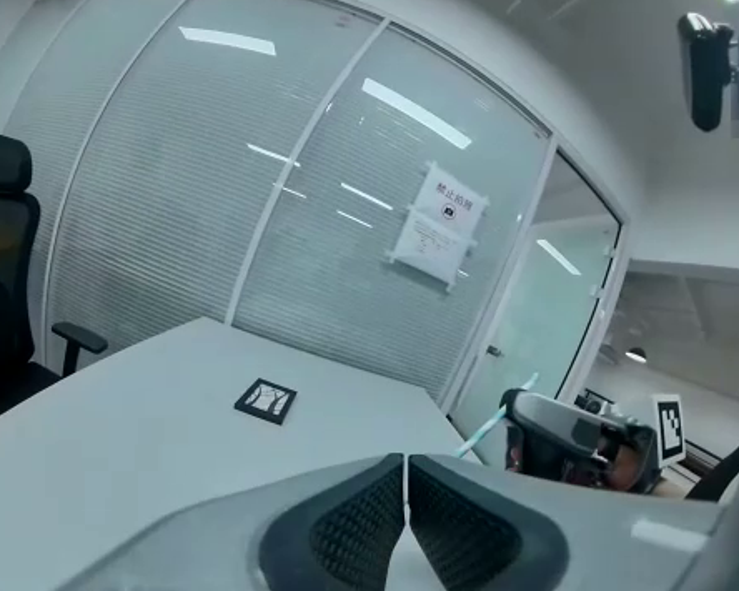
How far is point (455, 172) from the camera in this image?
1.088m

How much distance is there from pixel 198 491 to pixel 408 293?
986mm

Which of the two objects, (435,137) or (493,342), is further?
(493,342)

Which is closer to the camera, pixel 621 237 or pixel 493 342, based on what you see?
pixel 621 237

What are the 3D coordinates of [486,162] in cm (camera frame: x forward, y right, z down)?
(110.8, 55.3, -67.6)

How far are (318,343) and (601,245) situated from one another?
2090 mm

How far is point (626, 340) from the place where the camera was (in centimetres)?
358.3

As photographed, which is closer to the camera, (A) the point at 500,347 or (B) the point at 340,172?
(B) the point at 340,172

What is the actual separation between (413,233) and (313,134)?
59.2 cm

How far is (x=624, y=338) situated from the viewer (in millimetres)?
3610

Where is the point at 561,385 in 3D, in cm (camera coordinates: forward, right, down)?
(139.7, 136.3, 61.1)

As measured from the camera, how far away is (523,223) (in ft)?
3.804

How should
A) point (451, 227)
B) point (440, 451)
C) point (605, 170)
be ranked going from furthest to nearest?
point (605, 170), point (451, 227), point (440, 451)

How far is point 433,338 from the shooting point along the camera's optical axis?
3.772 ft

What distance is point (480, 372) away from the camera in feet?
6.959

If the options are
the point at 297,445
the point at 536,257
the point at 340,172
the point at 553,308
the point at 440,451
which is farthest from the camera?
the point at 536,257

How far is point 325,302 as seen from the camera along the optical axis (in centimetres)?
105.1

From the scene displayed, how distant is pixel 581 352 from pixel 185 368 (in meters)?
2.118

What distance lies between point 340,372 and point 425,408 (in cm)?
34.8

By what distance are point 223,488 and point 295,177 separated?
1.028 m

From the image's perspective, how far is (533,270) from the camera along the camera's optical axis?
6.287ft

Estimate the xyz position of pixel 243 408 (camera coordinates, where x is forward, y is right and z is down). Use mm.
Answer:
(486, -277, 234)

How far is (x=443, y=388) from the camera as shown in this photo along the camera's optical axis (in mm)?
1190
